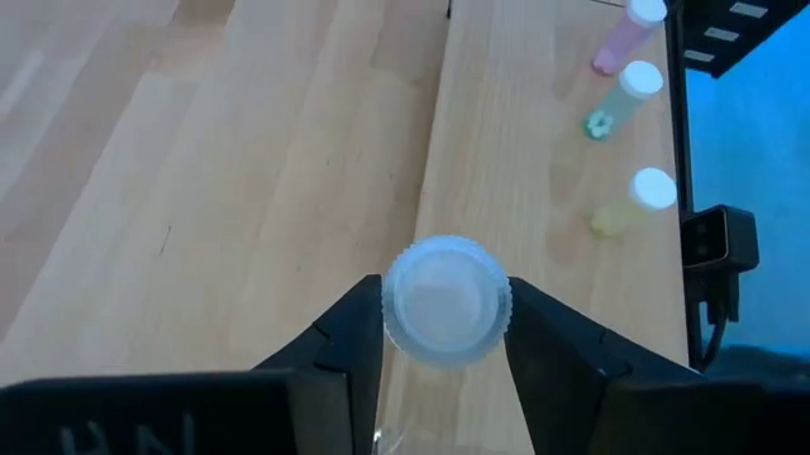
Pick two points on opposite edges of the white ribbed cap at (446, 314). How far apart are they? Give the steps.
True size ≈ 3.1 cm
Edges: (446, 235), (446, 365)
Size in pixels = 365 - 235 = 130 px
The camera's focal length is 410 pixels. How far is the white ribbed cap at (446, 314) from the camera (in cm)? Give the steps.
Distance from the camera = focal length · true size / size in pixels = 410 · 3.1 / 130 = 9.8 cm
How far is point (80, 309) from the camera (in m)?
0.284
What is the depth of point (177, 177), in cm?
32.4
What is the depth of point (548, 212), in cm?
30.0
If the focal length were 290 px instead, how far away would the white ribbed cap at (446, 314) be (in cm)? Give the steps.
Distance from the camera = focal length · true size / size in pixels = 290 · 3.1 / 130 = 6.9 cm
